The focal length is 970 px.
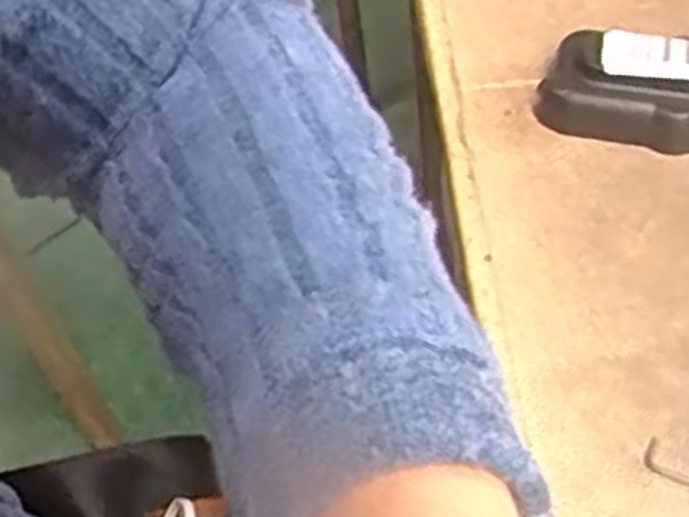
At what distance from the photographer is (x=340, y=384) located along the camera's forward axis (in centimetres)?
16.9

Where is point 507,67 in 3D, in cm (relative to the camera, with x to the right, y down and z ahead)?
(7.4, -8.7, 43.4)

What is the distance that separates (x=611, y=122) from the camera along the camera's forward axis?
39.4 cm

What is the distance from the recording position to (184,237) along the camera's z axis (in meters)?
0.222

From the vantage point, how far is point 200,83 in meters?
0.239

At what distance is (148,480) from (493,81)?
0.735ft

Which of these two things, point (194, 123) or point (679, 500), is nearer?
point (194, 123)

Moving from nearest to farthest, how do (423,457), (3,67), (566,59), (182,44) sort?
(423,457) < (3,67) < (182,44) < (566,59)

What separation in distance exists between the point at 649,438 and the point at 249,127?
175 millimetres

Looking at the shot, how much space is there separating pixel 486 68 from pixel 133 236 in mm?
240

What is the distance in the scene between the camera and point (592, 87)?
393 millimetres

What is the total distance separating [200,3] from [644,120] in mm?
214

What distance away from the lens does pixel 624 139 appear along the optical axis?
396 millimetres

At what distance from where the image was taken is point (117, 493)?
0.344 meters

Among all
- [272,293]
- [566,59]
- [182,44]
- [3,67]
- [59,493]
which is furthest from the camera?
[566,59]

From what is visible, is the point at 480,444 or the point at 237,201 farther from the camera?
the point at 237,201

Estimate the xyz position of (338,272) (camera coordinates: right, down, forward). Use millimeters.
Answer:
(-1, 3, 192)

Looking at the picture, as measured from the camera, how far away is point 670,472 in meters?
0.308

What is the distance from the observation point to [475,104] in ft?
1.394

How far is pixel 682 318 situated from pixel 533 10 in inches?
7.30

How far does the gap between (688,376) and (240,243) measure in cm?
19.1

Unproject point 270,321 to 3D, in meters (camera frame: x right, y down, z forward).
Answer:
(-0.014, 0.012, 0.192)

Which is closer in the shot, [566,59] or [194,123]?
[194,123]
